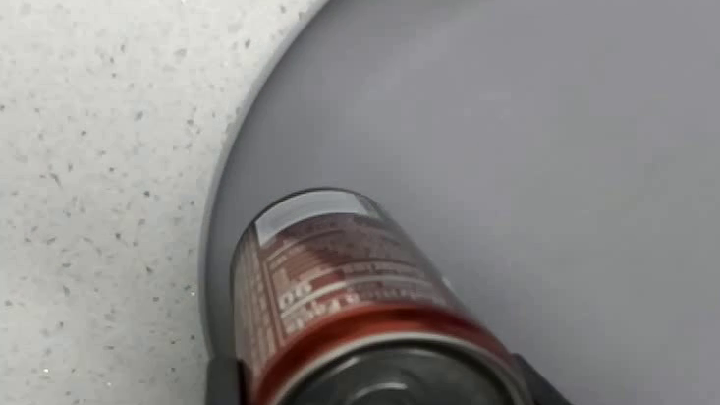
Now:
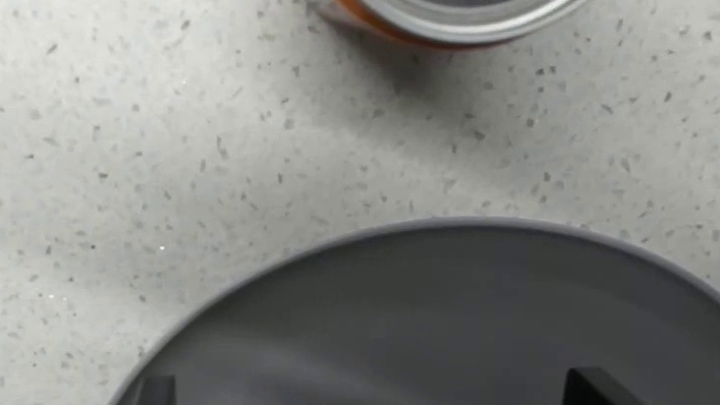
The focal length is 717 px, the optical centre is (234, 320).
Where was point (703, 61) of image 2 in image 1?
out of view
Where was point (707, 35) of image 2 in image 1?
out of view
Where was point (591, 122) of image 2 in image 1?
out of view
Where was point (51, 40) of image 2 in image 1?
out of view
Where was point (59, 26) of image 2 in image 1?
out of view
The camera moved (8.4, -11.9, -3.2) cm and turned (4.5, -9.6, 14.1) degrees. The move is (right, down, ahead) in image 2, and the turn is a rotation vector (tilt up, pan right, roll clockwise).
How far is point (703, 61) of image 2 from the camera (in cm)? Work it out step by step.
Match in image 1: out of view, so can't triangulate
Estimated depth ≈ 20.6 cm
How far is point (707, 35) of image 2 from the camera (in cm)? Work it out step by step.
Match in image 1: out of view, so can't triangulate
Estimated depth ≈ 20.4 cm
